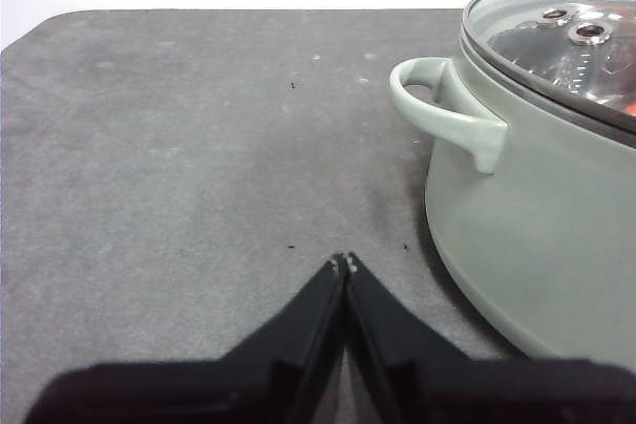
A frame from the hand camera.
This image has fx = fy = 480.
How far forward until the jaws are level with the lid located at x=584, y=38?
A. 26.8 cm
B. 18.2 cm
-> B
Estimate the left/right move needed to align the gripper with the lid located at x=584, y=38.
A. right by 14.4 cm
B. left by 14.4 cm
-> A
